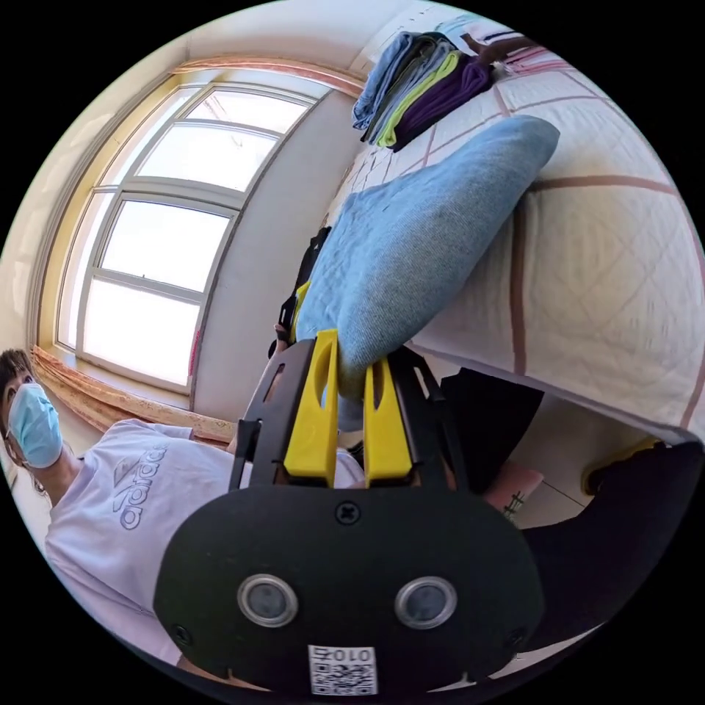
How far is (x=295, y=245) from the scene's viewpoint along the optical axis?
3.694ft

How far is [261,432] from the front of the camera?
0.068 m

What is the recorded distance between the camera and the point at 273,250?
43.29 inches

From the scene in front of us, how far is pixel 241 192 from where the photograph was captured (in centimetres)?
94.3

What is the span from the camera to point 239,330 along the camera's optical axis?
3.739 feet

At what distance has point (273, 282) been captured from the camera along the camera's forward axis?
3.750 ft

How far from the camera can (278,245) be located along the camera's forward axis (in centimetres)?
110.0

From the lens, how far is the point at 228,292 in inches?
42.49

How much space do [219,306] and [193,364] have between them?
402 mm

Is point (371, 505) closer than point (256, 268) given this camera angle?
Yes

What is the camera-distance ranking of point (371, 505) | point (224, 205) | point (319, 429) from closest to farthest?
point (371, 505) < point (319, 429) < point (224, 205)

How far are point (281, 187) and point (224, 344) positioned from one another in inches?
42.24

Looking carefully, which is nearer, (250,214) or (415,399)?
(415,399)

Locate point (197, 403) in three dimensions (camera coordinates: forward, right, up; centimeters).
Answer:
(113.0, -101.8, -29.2)

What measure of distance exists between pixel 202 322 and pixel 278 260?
60.2 centimetres

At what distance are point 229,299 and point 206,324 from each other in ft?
0.693

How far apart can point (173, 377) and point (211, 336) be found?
441mm

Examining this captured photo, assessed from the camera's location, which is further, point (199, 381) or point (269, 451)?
point (199, 381)

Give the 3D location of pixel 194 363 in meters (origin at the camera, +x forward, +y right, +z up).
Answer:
(1.075, -0.986, -0.026)

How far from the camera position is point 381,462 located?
0.062 metres

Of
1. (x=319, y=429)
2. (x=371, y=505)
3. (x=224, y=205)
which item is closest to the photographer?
(x=371, y=505)

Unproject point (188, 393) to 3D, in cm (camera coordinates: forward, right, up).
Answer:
(113.1, -110.4, -22.8)

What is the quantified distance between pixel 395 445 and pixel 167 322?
5.099 ft
